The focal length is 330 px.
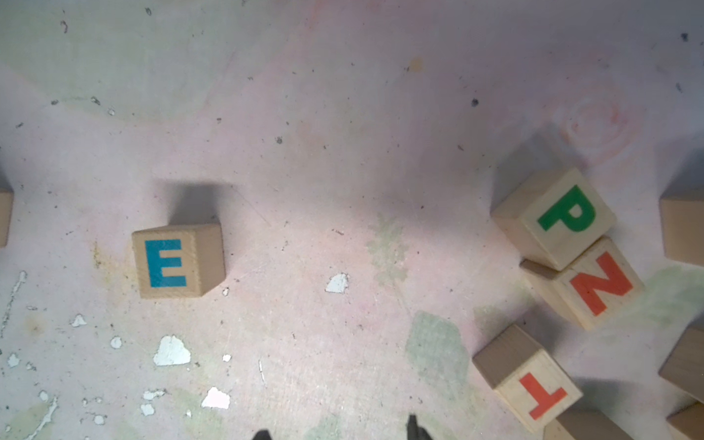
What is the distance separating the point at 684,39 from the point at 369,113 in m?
0.144

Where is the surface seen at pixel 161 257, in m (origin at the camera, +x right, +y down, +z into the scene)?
(-0.085, 0.016, 0.142)

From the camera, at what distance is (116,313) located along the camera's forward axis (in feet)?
0.566

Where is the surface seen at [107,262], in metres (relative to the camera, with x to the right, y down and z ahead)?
(-0.133, 0.022, 0.170)

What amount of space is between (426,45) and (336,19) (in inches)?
1.71

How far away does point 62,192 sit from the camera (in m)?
0.167

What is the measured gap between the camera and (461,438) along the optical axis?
183 mm

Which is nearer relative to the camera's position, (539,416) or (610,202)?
(539,416)

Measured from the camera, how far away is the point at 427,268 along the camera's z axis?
17.4 cm

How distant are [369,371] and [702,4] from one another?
0.730 ft

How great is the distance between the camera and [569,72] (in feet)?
0.551

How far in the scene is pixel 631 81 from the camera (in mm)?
169

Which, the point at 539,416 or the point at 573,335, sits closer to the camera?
the point at 539,416

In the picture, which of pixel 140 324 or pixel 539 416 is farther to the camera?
pixel 140 324

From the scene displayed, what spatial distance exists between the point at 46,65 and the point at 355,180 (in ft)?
0.534

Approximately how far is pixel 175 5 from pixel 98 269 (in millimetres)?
132

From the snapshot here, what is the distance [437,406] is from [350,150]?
0.452 ft

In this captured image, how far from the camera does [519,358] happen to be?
155mm

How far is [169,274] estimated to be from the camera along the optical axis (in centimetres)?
14.2

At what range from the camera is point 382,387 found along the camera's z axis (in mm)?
179

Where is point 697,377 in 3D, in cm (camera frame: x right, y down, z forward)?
(16.6, 7.1, 16.5)
